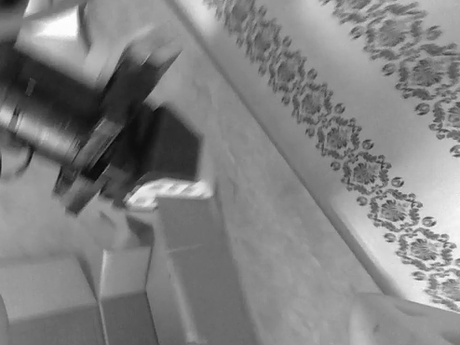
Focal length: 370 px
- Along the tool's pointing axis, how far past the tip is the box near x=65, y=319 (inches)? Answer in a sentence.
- The approach depth from the fingertips to the box near x=65, y=319 is about 6.4 in.
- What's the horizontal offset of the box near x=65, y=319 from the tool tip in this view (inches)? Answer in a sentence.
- In the left-right direction, the box near x=65, y=319 is displaced from the claw by 3.8 in left.
